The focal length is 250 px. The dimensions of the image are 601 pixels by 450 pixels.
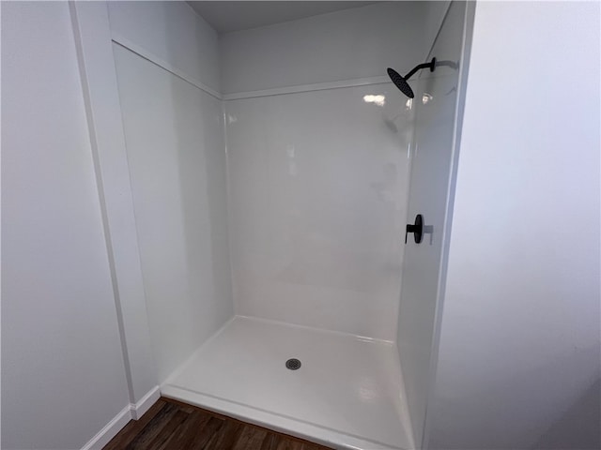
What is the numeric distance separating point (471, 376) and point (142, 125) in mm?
1795

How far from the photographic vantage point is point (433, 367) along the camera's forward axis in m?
0.90

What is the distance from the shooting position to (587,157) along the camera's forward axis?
663 millimetres

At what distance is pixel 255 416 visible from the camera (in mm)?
1271

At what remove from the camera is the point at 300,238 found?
1940mm

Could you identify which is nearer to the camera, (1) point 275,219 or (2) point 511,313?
(2) point 511,313

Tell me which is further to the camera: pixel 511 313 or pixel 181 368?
pixel 181 368

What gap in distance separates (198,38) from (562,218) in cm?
208

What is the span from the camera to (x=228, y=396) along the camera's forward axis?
1407mm

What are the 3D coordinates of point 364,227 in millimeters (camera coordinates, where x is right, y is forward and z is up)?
(469, 1785, -17)

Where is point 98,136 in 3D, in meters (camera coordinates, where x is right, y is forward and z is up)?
(-0.84, 1.02, 0.37)

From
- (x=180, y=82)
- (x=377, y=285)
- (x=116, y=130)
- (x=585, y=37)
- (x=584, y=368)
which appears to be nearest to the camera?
(x=585, y=37)

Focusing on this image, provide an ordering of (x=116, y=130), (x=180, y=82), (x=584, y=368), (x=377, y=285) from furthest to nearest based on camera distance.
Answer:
(x=377, y=285)
(x=180, y=82)
(x=116, y=130)
(x=584, y=368)

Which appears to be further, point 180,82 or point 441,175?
point 180,82

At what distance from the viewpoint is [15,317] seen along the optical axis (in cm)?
82

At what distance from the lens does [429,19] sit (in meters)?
1.30

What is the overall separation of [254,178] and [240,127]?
0.40m

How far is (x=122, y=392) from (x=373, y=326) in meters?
1.61

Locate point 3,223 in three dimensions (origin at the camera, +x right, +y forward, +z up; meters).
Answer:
(-0.95, 0.78, 0.00)

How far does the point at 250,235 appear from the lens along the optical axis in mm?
2057

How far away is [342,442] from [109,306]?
4.14ft

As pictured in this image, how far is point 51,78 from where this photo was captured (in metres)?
0.89

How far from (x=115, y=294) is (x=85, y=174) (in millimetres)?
560
